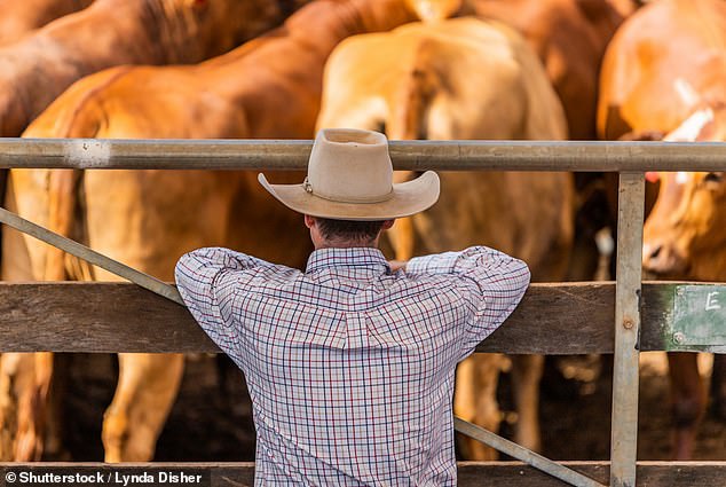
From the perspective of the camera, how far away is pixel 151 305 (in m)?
4.25

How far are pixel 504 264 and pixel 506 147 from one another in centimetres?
20

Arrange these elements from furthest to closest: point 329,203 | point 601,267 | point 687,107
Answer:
point 601,267 → point 687,107 → point 329,203

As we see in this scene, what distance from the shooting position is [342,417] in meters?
3.81

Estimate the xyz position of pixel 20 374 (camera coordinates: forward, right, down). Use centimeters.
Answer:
(870, -122, 46)

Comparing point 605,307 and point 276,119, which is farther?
point 276,119

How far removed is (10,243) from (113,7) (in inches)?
81.1

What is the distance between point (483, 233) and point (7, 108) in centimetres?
183

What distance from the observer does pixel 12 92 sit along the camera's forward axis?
30.1 feet

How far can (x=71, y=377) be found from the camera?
457 inches

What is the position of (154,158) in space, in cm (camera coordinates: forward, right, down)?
(405, -35, -14)

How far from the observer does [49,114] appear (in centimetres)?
843

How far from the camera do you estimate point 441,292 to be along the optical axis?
153 inches

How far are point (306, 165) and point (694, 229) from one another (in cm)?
502

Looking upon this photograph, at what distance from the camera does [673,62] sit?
10773 mm

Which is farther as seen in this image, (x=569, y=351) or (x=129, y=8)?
(x=129, y=8)

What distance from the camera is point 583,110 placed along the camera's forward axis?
457 inches

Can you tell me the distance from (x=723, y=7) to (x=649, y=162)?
7663 millimetres

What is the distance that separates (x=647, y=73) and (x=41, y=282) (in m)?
6.93

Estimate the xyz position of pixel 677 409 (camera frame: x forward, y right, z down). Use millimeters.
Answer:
(9641, 1239, 655)

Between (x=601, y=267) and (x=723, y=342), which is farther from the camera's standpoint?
(x=601, y=267)

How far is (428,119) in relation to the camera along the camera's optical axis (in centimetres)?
853

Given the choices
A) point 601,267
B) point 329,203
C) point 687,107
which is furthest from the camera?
point 601,267
